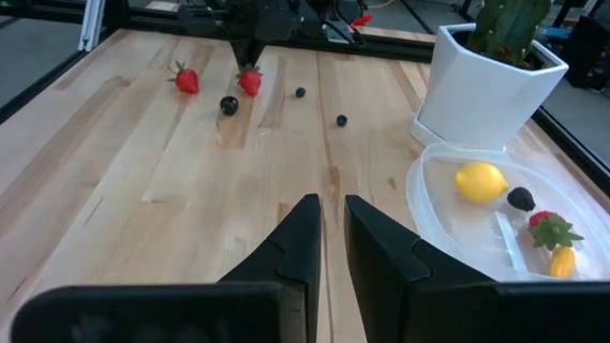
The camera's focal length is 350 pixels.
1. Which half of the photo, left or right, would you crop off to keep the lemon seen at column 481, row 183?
left
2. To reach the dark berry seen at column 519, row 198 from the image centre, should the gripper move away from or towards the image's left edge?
away from
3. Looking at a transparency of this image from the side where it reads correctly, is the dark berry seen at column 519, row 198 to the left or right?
right
